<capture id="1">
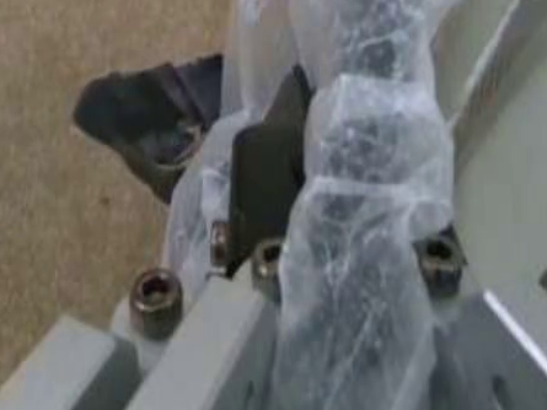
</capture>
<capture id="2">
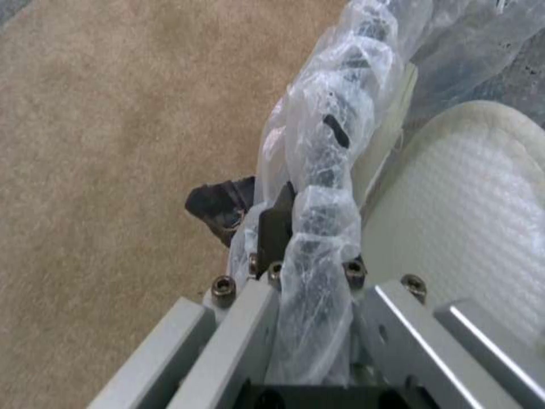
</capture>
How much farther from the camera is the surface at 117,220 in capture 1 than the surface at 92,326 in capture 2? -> 8.7 centimeters.
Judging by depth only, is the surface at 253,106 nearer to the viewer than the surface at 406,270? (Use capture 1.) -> No.
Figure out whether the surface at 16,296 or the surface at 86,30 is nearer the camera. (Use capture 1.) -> The surface at 16,296.
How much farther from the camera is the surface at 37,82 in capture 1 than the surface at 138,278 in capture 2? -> 7.0 centimeters.
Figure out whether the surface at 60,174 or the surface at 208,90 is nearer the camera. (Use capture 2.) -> The surface at 60,174.
